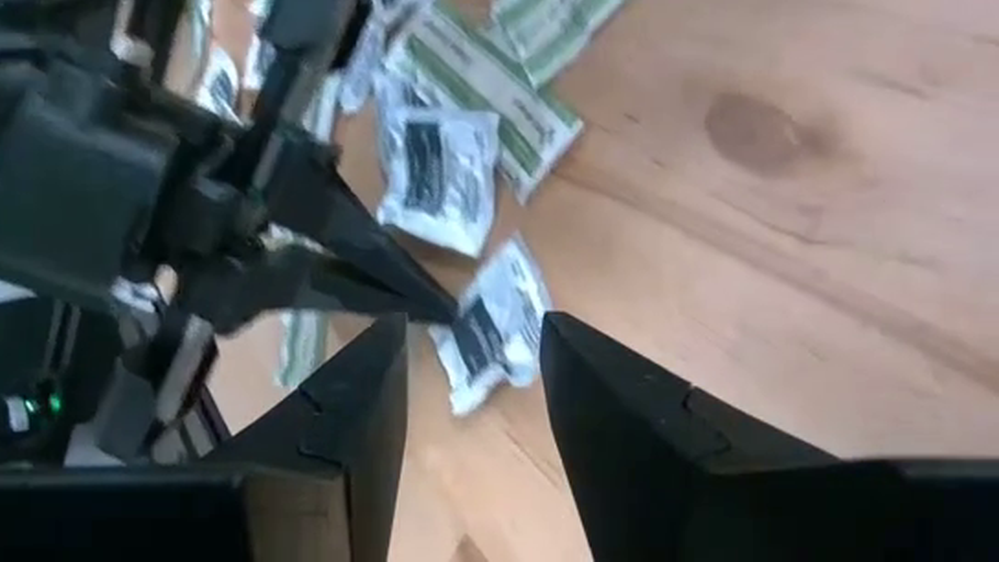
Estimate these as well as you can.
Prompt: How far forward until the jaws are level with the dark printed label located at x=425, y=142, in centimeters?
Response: 13.2 centimetres

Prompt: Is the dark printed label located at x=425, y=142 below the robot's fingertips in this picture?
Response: no

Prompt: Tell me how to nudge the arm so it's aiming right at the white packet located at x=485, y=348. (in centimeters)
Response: right: 1.0 centimetres and down: 5.2 centimetres

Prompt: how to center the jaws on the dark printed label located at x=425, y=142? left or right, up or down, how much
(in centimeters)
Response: left: 1.1 centimetres and up: 0.7 centimetres

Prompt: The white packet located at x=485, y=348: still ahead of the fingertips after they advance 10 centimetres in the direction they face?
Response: no

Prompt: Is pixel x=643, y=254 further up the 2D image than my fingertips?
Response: yes

